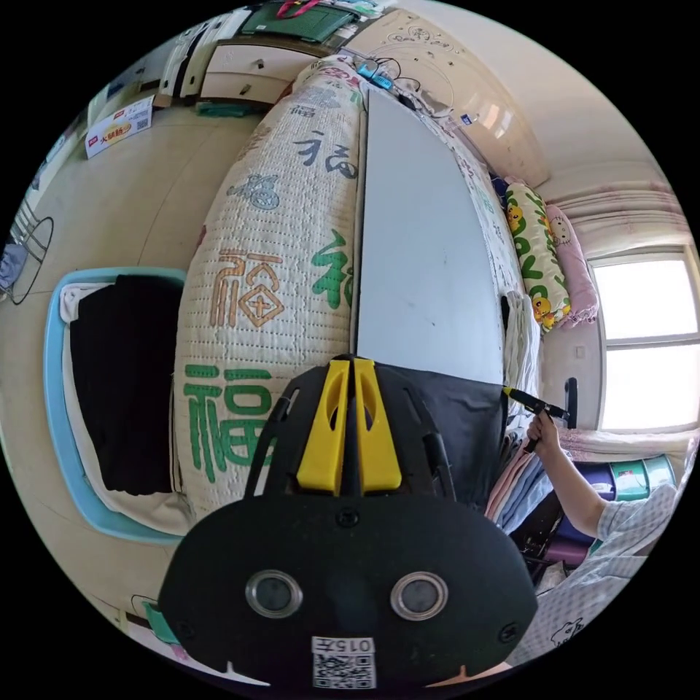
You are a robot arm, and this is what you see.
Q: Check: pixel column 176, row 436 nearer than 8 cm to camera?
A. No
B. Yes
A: A
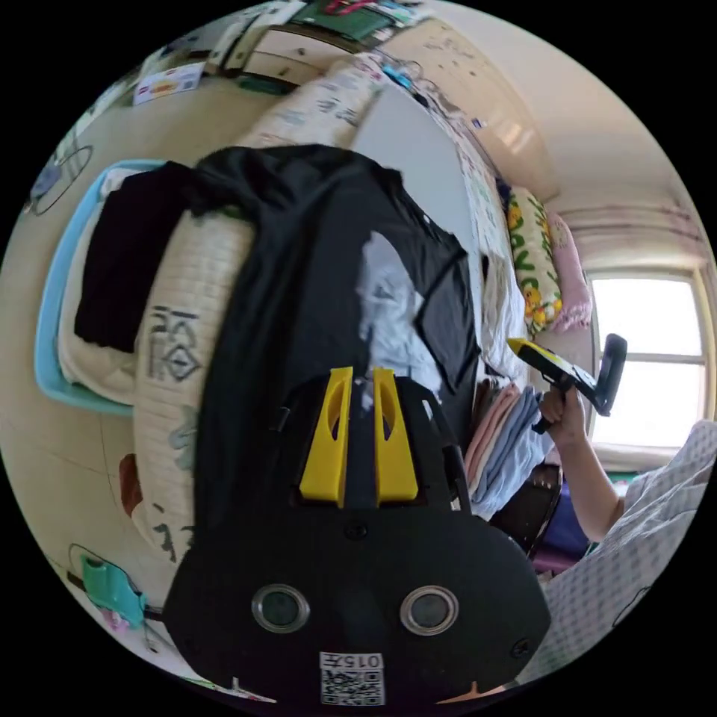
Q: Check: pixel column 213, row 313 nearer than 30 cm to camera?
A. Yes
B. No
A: A
